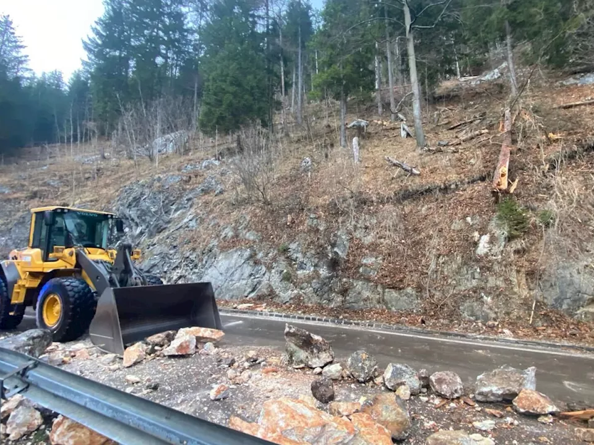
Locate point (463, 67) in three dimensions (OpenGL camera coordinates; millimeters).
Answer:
(10615, 9845, -22181)

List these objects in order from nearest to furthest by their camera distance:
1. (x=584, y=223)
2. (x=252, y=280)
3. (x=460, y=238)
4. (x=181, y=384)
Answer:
(x=181, y=384) < (x=584, y=223) < (x=460, y=238) < (x=252, y=280)

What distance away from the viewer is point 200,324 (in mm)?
7065

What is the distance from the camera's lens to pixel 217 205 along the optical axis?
15.9 meters

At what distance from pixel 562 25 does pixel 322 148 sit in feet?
35.2

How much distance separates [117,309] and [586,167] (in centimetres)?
1083

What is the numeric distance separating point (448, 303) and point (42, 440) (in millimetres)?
7564

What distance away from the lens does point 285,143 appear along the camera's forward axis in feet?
65.4

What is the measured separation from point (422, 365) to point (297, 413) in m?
2.81

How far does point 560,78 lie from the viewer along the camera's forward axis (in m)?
15.2

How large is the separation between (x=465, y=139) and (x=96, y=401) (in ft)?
45.4

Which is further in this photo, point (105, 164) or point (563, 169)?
point (105, 164)

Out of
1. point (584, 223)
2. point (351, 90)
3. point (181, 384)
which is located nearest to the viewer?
point (181, 384)

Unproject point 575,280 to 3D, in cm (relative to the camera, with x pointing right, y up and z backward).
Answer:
(580, -122, -704)

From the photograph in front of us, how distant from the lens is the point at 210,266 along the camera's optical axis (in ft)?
43.2

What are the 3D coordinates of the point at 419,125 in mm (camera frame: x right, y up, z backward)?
(4869, 3845, -13957)

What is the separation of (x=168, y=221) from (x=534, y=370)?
52.0ft

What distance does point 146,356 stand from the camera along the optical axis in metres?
5.39

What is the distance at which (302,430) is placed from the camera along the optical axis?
2.84m

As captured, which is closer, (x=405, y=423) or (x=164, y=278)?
(x=405, y=423)

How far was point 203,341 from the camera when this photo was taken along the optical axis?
622 cm

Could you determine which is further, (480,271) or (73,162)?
(73,162)

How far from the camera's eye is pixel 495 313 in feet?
24.9
